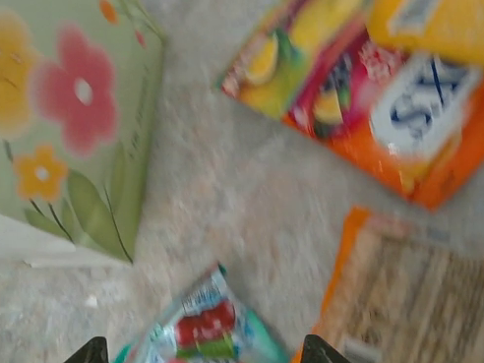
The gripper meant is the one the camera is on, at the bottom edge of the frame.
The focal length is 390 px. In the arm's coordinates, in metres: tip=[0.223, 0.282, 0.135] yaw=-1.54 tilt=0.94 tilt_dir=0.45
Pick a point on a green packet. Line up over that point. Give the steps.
Green packet: pixel (20, 84)
Where the gripper would land: (325, 361)
Error right in the picture ~ -0.098 m
Error up in the picture ~ 0.124 m
Picture right, in the arm's axes = (cos(yaw), sin(yaw)) = (cos(-1.54), sin(-1.54)) = (0.031, -1.000)
Picture up, in the arm's axes = (-sin(yaw), cos(yaw)) = (1.000, 0.031)
Move = error right * picture right + error up * picture up = -0.098 * (0.031, -1.000) + 0.124 * (1.000, 0.031) = (0.121, 0.102) m
Goal = tip + move = (0.223, 0.282) + (0.121, 0.102) = (0.344, 0.384) m
Length of the move = sqrt(0.121**2 + 0.102**2) = 0.158 m
Already lined up (within 0.02 m)? 0.158 >= 0.02, so no
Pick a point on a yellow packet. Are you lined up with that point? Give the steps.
Yellow packet: pixel (454, 20)
Where the gripper would land: (325, 361)
Error right in the picture ~ 0.085 m
Error up in the picture ~ 0.144 m
Picture right, in the arm's axes = (cos(yaw), sin(yaw)) = (cos(-1.54), sin(-1.54)) = (0.031, -1.000)
Picture up, in the arm's axes = (-sin(yaw), cos(yaw)) = (1.000, 0.031)
Move = error right * picture right + error up * picture up = 0.085 * (0.031, -1.000) + 0.144 * (1.000, 0.031) = (0.147, -0.081) m
Goal = tip + move = (0.223, 0.282) + (0.147, -0.081) = (0.370, 0.201) m
Length of the move = sqrt(0.147**2 + (-0.081)**2) = 0.168 m
Lined up (within 0.02 m)? 0.168 >= 0.02, so no
